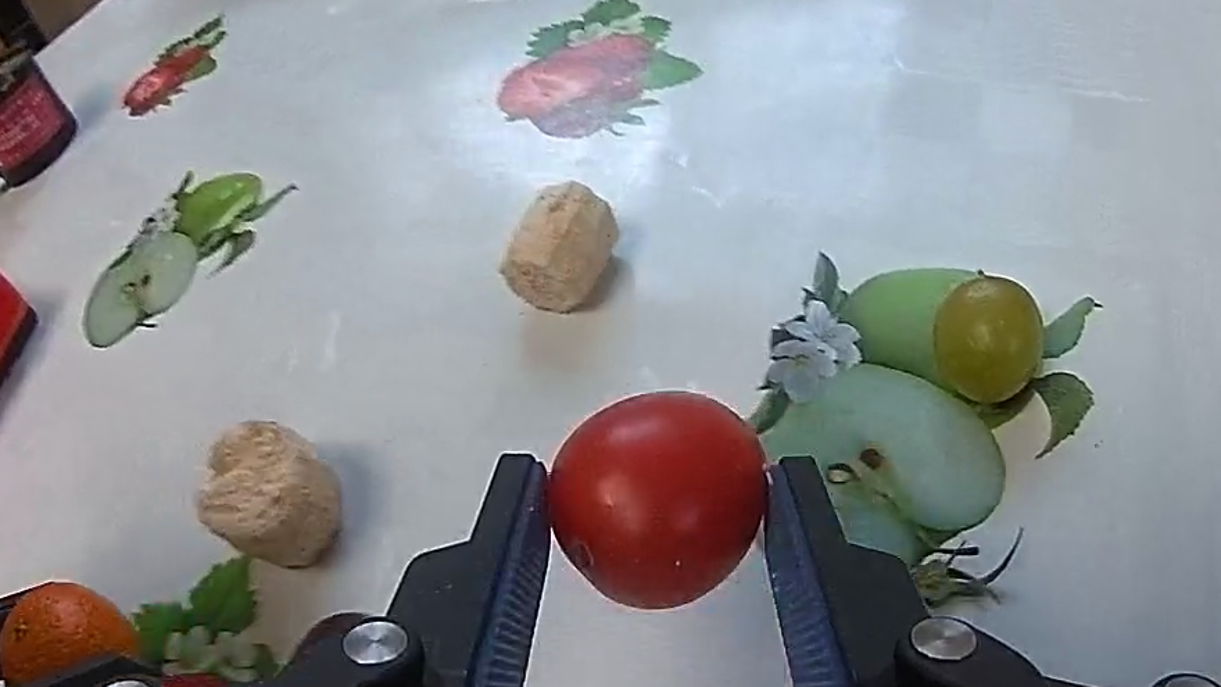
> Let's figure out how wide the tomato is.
3.2 cm
